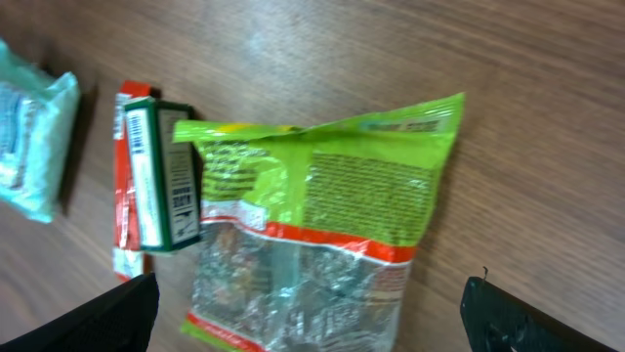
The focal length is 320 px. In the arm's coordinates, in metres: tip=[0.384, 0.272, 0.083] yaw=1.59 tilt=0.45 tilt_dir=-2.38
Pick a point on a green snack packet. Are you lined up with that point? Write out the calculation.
Green snack packet: pixel (319, 192)
Spot straight below the gripper: (348, 237)
Offset right in the picture: about -0.014 m
Offset up in the picture: about 0.021 m
Picture right, in the arm's axes = (cos(yaw), sin(yaw)) = (cos(1.59), sin(1.59)) = (-0.019, 1.000)
Picture up, in the arm's axes = (-sin(yaw), cos(yaw)) = (-1.000, -0.019)
Move = offset right * picture right + offset up * picture up = -0.014 * (-0.019, 1.000) + 0.021 * (-1.000, -0.019) = (-0.021, -0.014) m
New position = tip + move = (0.384, 0.272) + (-0.021, -0.014) = (0.363, 0.258) m
Length of the move = sqrt((-0.021)^2 + (-0.014)^2) = 0.025 m
Lined up (within 0.02 m)? 0.025 >= 0.02, so no
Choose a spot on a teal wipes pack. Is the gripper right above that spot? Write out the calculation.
Teal wipes pack: pixel (40, 98)
Spot straight below the gripper: (348, 237)
Offset right in the picture: about -0.231 m
Offset up in the picture: about 0.075 m
Picture right, in the arm's axes = (cos(yaw), sin(yaw)) = (cos(1.59), sin(1.59)) = (-0.019, 1.000)
Picture up, in the arm's axes = (-sin(yaw), cos(yaw)) = (-1.000, -0.019)
Move = offset right * picture right + offset up * picture up = -0.231 * (-0.019, 1.000) + 0.075 * (-1.000, -0.019) = (-0.071, -0.232) m
New position = tip + move = (0.384, 0.272) + (-0.071, -0.232) = (0.313, 0.040) m
Length of the move = sqrt((-0.071)^2 + (-0.232)^2) = 0.243 m
Lined up (within 0.02 m)? 0.243 >= 0.02, so no
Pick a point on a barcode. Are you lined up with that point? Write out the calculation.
Barcode: pixel (135, 136)
Spot straight below the gripper: (348, 237)
Offset right in the picture: about -0.129 m
Offset up in the picture: about 0.047 m
Picture right, in the arm's axes = (cos(yaw), sin(yaw)) = (cos(1.59), sin(1.59)) = (-0.019, 1.000)
Picture up, in the arm's axes = (-sin(yaw), cos(yaw)) = (-1.000, -0.019)
Move = offset right * picture right + offset up * picture up = -0.129 * (-0.019, 1.000) + 0.047 * (-1.000, -0.019) = (-0.045, -0.130) m
New position = tip + move = (0.384, 0.272) + (-0.045, -0.130) = (0.339, 0.142) m
Length of the move = sqrt((-0.045)^2 + (-0.130)^2) = 0.138 m
Lined up (within 0.02 m)? 0.138 >= 0.02, so no
